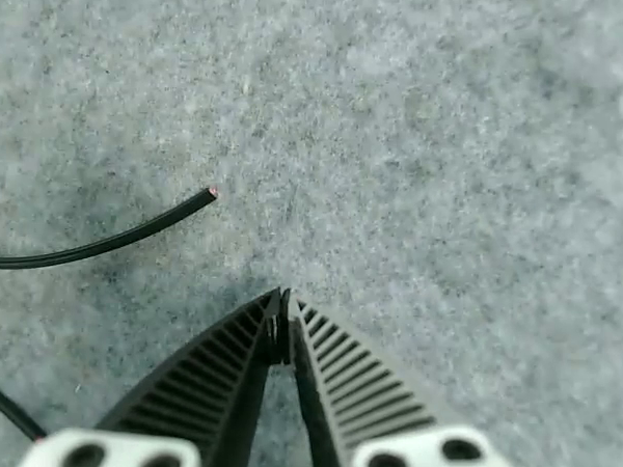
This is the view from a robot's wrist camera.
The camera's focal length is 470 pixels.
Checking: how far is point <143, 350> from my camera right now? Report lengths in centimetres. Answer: Depth: 14 cm.
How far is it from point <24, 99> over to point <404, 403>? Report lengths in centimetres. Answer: Roughly 15 cm.
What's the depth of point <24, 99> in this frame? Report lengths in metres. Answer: I'd say 0.16 m.
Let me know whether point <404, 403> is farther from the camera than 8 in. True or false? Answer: false
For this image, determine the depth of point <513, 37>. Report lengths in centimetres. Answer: 12 cm or so.
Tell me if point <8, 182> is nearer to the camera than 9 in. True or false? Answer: true
